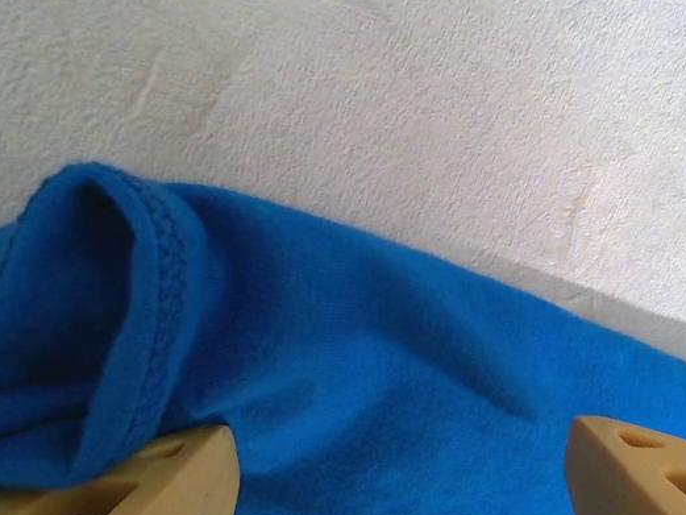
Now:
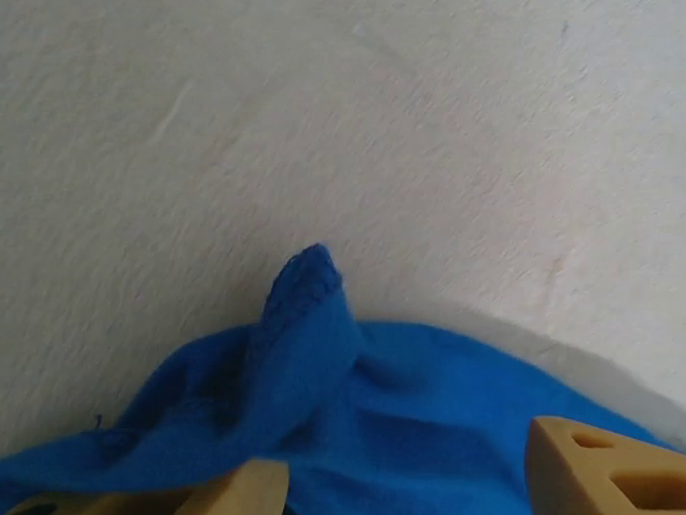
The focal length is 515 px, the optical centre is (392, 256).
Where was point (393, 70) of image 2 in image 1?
[364, 17]
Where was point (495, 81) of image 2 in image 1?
[479, 15]
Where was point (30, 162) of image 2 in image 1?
[28, 143]
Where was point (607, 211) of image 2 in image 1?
[631, 142]
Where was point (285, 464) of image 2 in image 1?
moved
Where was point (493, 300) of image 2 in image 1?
[509, 245]
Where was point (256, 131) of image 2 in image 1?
[232, 93]
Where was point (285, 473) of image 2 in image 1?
moved
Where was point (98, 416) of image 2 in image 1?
moved
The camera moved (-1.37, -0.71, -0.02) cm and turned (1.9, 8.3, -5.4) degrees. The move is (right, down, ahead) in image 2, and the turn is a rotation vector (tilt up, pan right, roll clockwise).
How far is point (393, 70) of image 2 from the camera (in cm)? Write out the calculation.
In image 1: (364, 17)
Lens distortion: small
Without the rotation = (364, 17) rotated by (-1.9, -8.3, 5.4) degrees = (311, 29)
Disparity in x = 311 - 393 = -82 px
Pixels from centre = 311 - 392 = -81 px
Depth = (focal length × move right - pixels from centre × move ahead) / disparity = (515 × (-1.37) - (-81) × (-0.02)) / (-82) = (-705.55 - 1.62) / (-82) = -707.17 / (-82) = 8.6 cm
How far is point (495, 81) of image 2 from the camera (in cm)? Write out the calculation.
In image 1: (479, 15)
Lens distortion: small
Without the rotation = (479, 15) rotated by (-1.9, -8.3, 5.4) degrees = (424, 45)
Disparity in x = 424 - 495 = -71 px
Pixels from centre = 424 - 392 = 32 px
Depth = (focal length × move right - pixels from centre × move ahead) / disparity = (515 × (-1.37) - 32 × (-0.02)) / (-71) = (-705.55 - (-0.64)) / (-71) = -704.91 / (-71) = 9.9 cm
